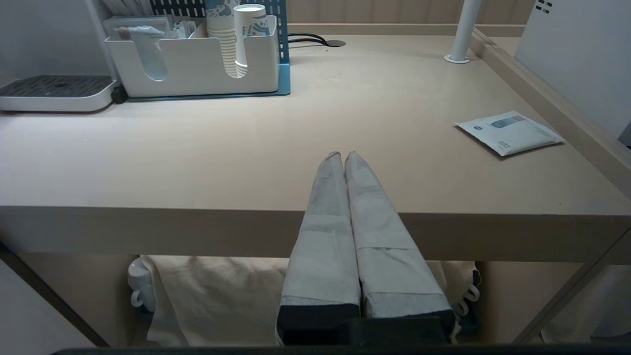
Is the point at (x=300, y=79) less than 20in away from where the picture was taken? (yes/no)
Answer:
no
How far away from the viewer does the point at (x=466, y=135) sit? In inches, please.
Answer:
19.0in
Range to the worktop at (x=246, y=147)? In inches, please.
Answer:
18.2in
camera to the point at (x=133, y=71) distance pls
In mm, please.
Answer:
550mm
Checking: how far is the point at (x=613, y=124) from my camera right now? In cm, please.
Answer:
43.3cm
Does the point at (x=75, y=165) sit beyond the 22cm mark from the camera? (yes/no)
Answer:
yes
